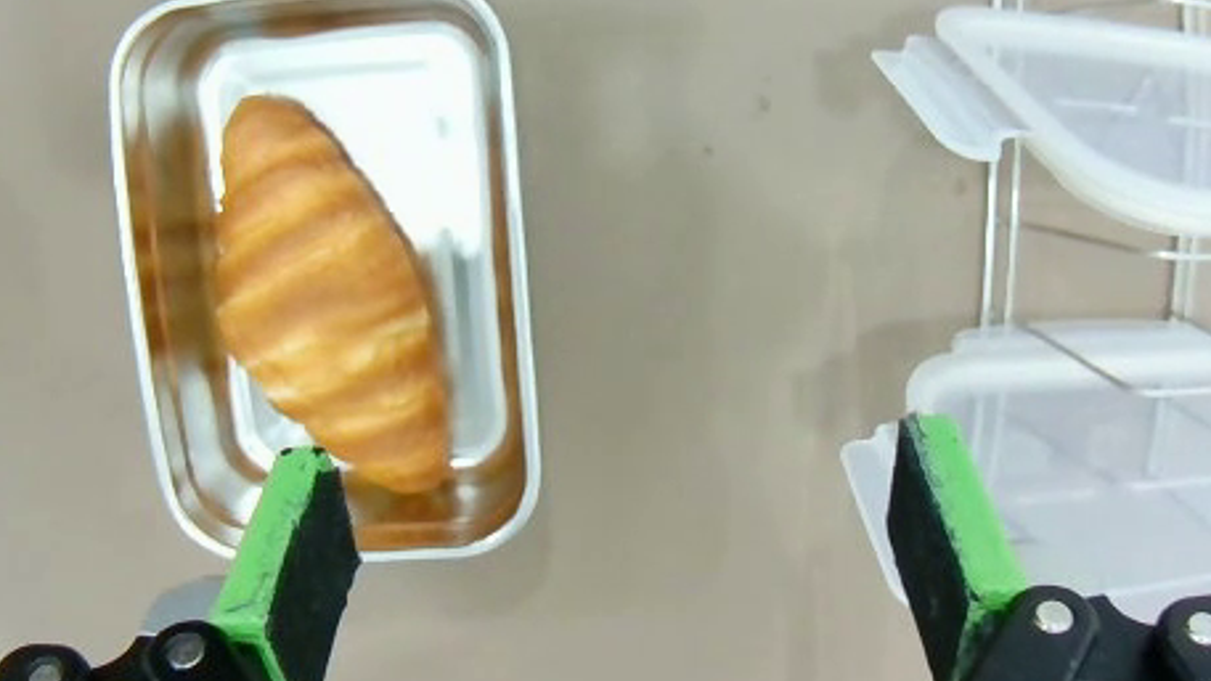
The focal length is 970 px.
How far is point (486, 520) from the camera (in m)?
0.317
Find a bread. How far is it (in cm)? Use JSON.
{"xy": [327, 319], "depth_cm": 29.6}
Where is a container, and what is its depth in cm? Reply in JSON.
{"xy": [393, 54], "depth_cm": 32.7}
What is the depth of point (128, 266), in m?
0.280
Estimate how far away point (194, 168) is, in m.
0.320
